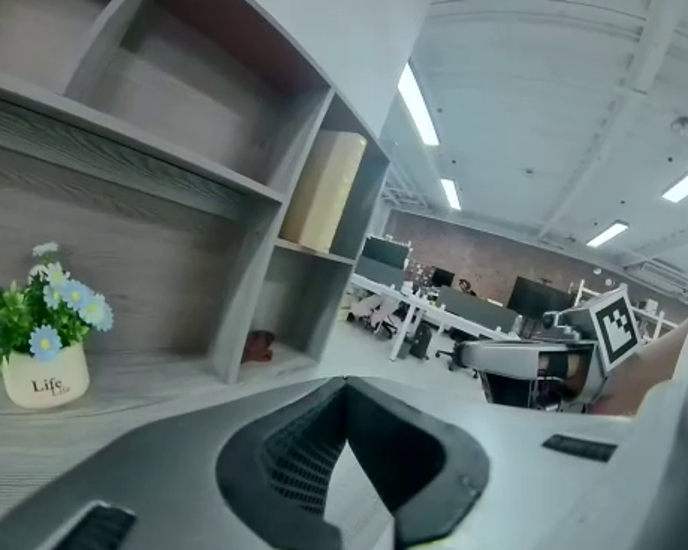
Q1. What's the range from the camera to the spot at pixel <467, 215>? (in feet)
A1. 16

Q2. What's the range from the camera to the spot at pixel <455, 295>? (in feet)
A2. 8

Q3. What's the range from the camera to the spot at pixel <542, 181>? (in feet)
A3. 8

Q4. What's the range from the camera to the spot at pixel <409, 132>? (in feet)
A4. 9

